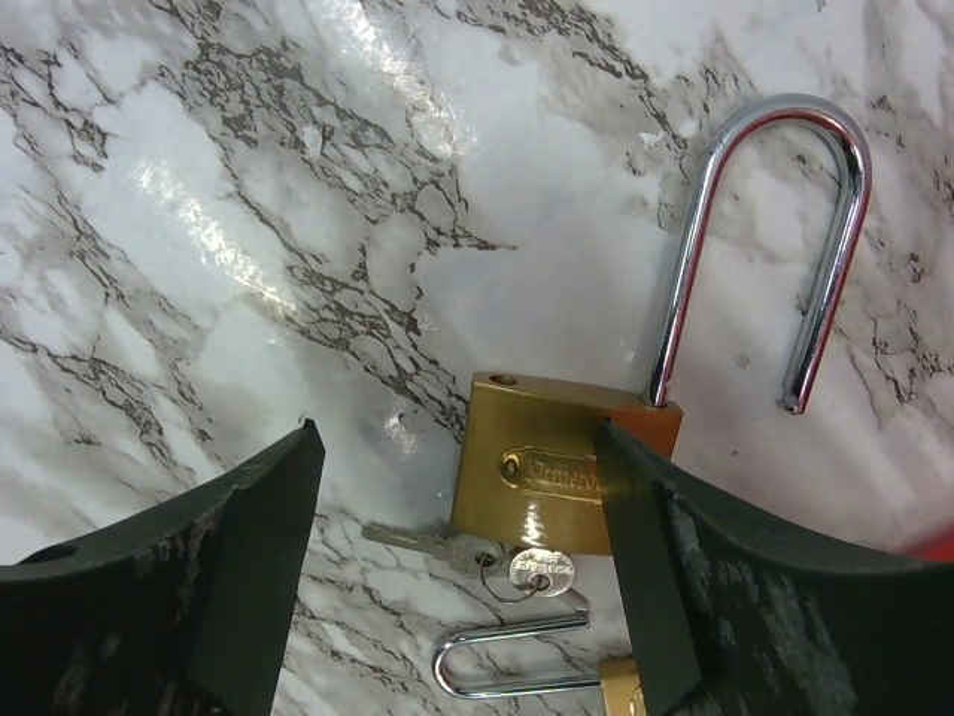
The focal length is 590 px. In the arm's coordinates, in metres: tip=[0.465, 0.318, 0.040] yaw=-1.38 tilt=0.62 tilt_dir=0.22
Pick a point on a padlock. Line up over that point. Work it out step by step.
Padlock: pixel (528, 476)
Where the gripper would land: (458, 428)
Gap right in the image ≈ 0.018 m
Gap up in the image ≈ -0.013 m
Image right, in the arm's axes = (cos(yaw), sin(yaw)) = (cos(-1.38), sin(-1.38)) = (0.190, -0.982)
Image up, in the arm's axes = (-sin(yaw), cos(yaw)) = (0.982, 0.190)
Move = gap right × image right + gap up × image up = 0.018 × (0.190, -0.982) + (-0.013) × (0.982, 0.190) = (-0.009, -0.020) m
New position = tip + move = (0.465, 0.318) + (-0.009, -0.020) = (0.456, 0.298) m
Distance to move = √((-0.009)² + (-0.020)²) = 0.022 m
Lined up before moving (within 0.02 m)? 0.022 ≥ 0.02, so no
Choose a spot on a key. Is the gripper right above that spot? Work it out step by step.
Key: pixel (465, 552)
Where the gripper would land: (458, 428)
Gap right in the image ≈ 0.001 m
Gap up in the image ≈ -0.044 m
Image right, in the arm's axes = (cos(yaw), sin(yaw)) = (cos(-1.38), sin(-1.38)) = (0.190, -0.982)
Image up, in the arm's axes = (-sin(yaw), cos(yaw)) = (0.982, 0.190)
Move = gap right × image right + gap up × image up = 0.001 × (0.190, -0.982) + (-0.044) × (0.982, 0.190) = (-0.043, -0.009) m
New position = tip + move = (0.465, 0.318) + (-0.043, -0.009) = (0.422, 0.309) m
Distance to move = √((-0.043)² + (-0.009)²) = 0.044 m
Lined up (within 0.02 m)? 0.044 ≥ 0.02, so no
